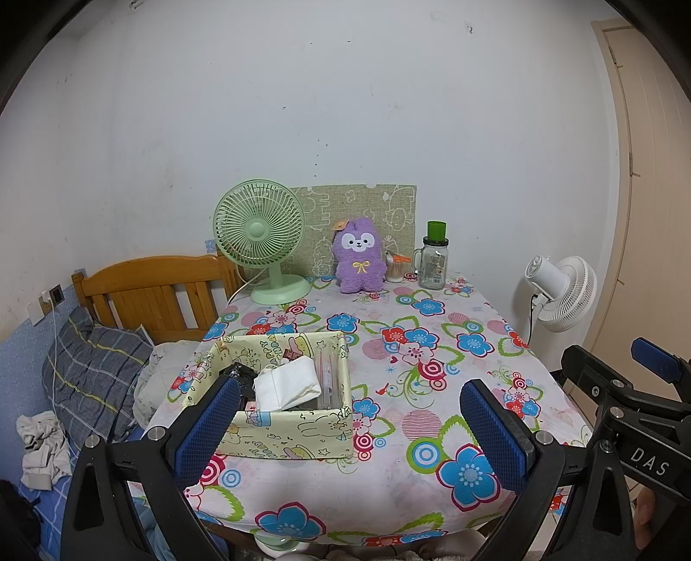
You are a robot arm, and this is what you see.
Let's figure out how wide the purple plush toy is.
4.9 inches
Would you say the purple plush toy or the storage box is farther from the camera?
The purple plush toy
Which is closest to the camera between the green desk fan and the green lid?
The green desk fan
